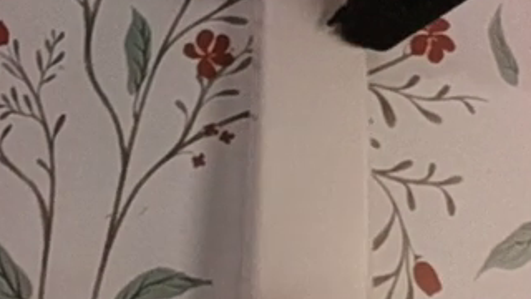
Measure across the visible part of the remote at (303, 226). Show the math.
Physical size ≈ 2.7 cm
Opposite edges: (253, 223), (367, 230)
Size in the image = √((367 − 253)² + (230 − 223)²) = 114 px
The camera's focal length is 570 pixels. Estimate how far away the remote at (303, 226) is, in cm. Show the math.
Distance = focal length × physical size ÷ size in the image = 570 × 2.7 ÷ 114 = 13.5 cm
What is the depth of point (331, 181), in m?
0.130
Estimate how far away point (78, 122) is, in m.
0.158
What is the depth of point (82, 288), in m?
0.140
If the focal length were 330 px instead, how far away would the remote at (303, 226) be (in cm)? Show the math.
Distance = focal length × physical size ÷ size in the image = 330 × 2.7 ÷ 114 = 7.8 cm
